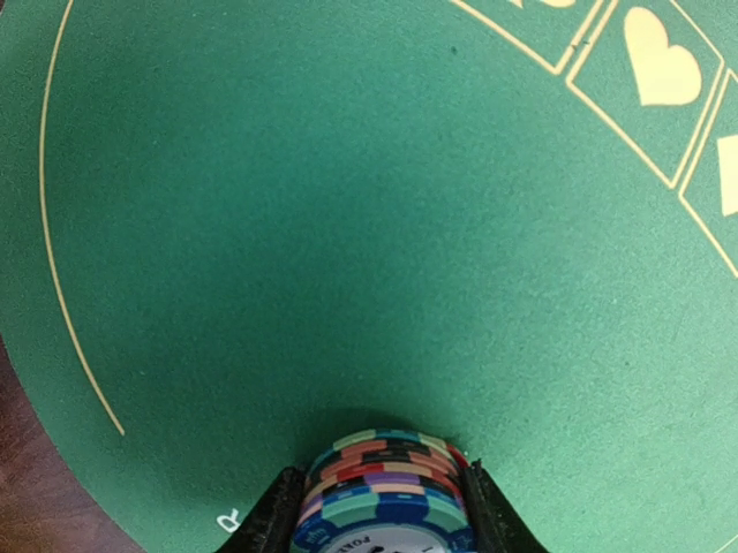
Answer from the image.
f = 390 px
What's the distance from my viewpoint to pixel (679, 365)?
A. 0.9 in B. 0.5 in C. 1.9 in D. 3.7 in
Answer:
D
please estimate depth for pixel (476, 83)
A. 9.6 in B. 1.7 in C. 3.0 in D. 5.4 in
Answer:
C
is pixel (529, 148) closer than 6 in to the camera
A. No B. Yes
Answer:
B
Depth reading at pixel (241, 360)?
A. 1.6 in B. 3.4 in
Answer:
B
Camera distance of pixel (550, 440)?
A. 1.2 in B. 2.2 in C. 3.8 in
Answer:
C
From the camera, how far is pixel (682, 417)?
A. 1.9 in B. 3.9 in
Answer:
B
Give me the depth of pixel (592, 354).
A. 1.7 in B. 3.6 in C. 7.7 in
Answer:
B
How far from pixel (529, 148) is pixel (241, 360)?
A. 3.3 in B. 1.8 in
Answer:
A
